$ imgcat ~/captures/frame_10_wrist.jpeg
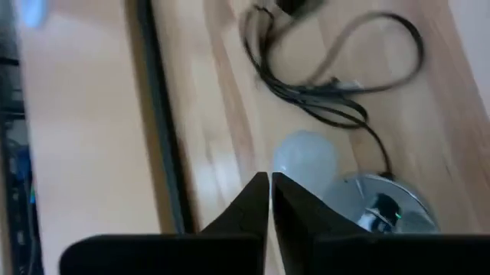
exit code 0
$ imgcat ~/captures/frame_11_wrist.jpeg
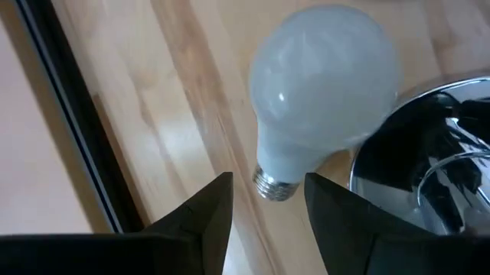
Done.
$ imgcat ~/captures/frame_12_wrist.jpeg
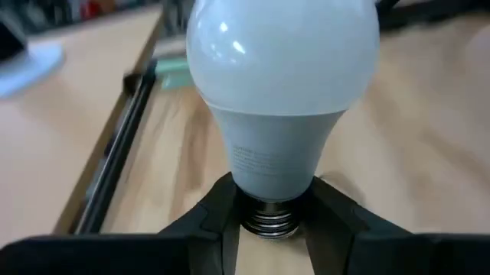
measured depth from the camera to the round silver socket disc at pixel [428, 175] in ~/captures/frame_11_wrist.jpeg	4.3 inches
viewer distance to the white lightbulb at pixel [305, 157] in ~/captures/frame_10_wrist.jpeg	9.7 inches
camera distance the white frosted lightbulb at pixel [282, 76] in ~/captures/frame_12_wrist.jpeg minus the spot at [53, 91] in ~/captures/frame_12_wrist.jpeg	-24.4 inches
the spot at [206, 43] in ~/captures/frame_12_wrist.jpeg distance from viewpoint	2.4 inches
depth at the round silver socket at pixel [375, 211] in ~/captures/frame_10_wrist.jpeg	7.9 inches
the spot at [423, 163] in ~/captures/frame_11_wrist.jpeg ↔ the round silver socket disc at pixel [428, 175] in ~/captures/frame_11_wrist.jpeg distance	0.2 inches
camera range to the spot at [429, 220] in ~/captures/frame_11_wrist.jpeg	4.5 inches
